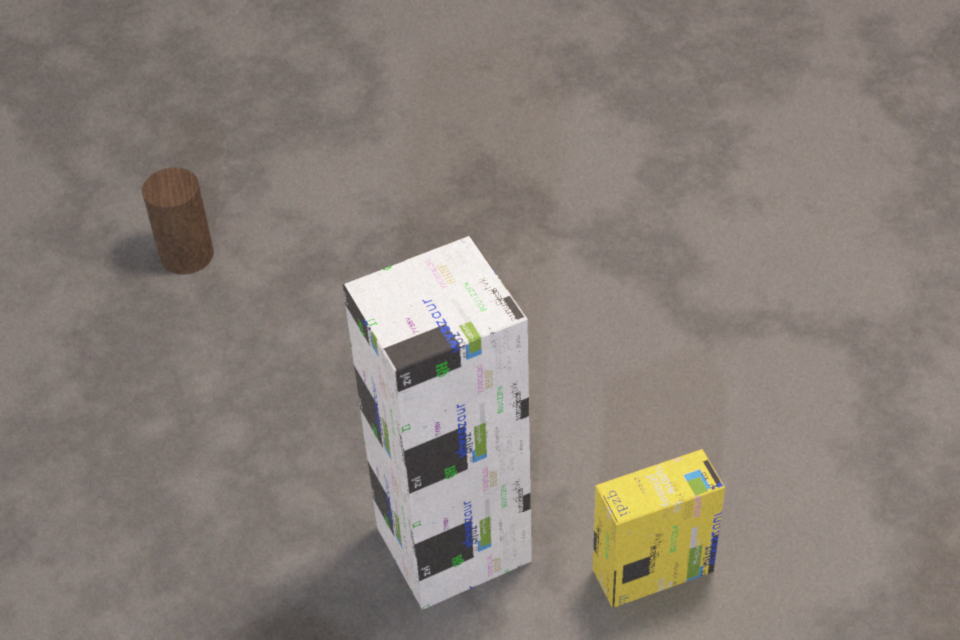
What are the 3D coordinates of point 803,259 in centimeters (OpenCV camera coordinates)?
(22.6, -4.2, 115.4)

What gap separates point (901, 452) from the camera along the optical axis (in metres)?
1.043

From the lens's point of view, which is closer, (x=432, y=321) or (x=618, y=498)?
(x=432, y=321)

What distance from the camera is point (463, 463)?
0.893m

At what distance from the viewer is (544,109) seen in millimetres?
1265

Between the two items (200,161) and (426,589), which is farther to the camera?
(200,161)

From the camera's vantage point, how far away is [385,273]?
33.58 inches

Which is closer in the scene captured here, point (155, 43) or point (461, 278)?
point (461, 278)

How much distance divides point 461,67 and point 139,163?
26.1cm

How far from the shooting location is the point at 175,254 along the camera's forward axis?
1148 millimetres

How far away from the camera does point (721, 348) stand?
1.104 meters

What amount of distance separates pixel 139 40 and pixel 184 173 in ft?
0.813

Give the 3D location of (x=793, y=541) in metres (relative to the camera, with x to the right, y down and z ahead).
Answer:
(0.190, 0.134, 1.003)

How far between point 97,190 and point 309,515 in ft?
1.121

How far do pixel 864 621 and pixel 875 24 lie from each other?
54.9 centimetres

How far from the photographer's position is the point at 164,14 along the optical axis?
135.6 cm

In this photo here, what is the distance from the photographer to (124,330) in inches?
44.55

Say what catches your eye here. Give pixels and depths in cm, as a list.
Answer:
- box (657, 527): 92.8 cm
